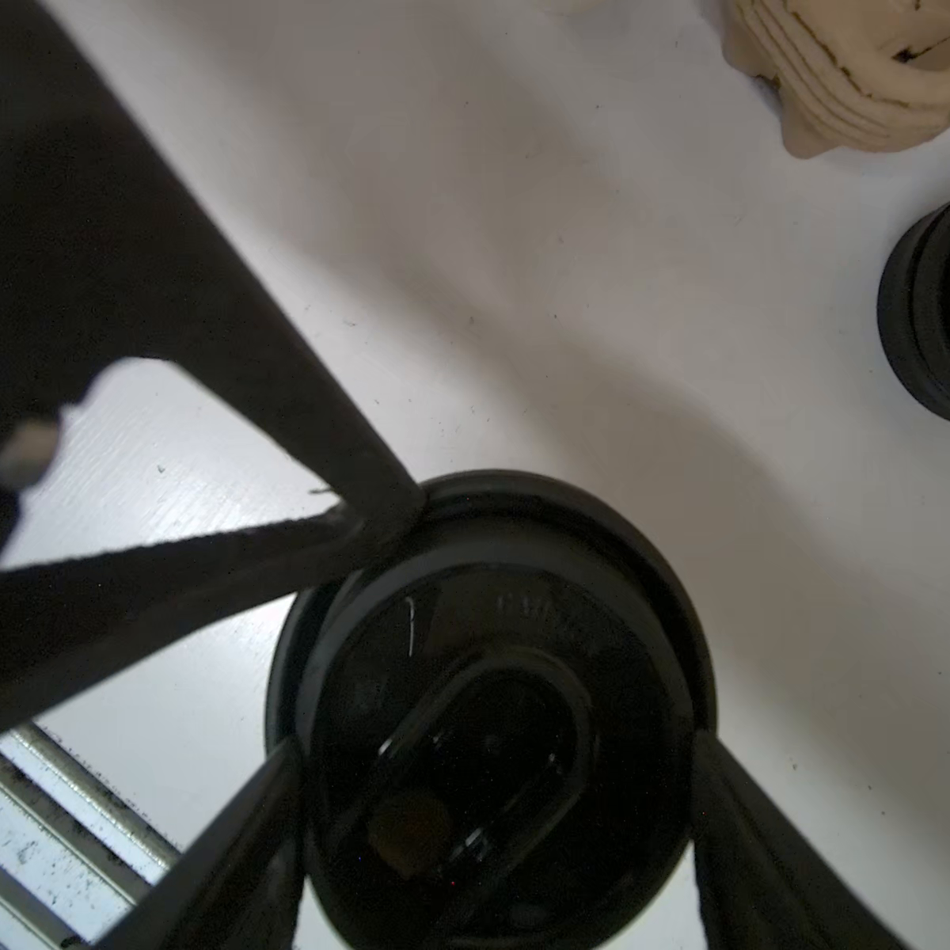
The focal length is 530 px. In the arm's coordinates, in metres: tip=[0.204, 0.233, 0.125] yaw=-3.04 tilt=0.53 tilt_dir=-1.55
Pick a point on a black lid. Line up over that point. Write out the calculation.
Black lid: at (494, 658)
Where the gripper would land: (492, 767)
Error right in the picture ≈ 0.000 m
Error up in the picture ≈ 0.020 m
Picture right, in the arm's axes = (cos(yaw), sin(yaw)) = (cos(-3.04), sin(-3.04)) = (-0.995, -0.101)
Picture up, in the arm's axes = (-sin(yaw), cos(yaw)) = (0.101, -0.995)
Move = error right * picture right + error up * picture up = 0.000 * (-0.995, -0.101) + 0.020 * (0.101, -0.995) = (0.002, -0.020) m
Goal = tip + move = (0.204, 0.233) + (0.002, -0.020) = (0.206, 0.213) m
Length of the move = sqrt(0.002^2 + (-0.020)^2) = 0.02010 m
Already lined up (within 0.02 m)? 0.02010 >= 0.02, so no
